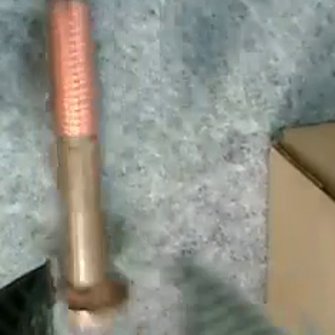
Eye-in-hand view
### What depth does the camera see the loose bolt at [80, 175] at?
Around 14.7 cm

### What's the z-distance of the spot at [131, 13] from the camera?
Around 13.9 cm

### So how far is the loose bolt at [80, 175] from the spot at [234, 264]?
Around 5.0 cm

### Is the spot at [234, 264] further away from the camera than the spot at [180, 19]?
Yes

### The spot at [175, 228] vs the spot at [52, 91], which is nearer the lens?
The spot at [52, 91]

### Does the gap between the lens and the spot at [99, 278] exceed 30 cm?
No

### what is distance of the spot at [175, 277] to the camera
Around 16.8 cm

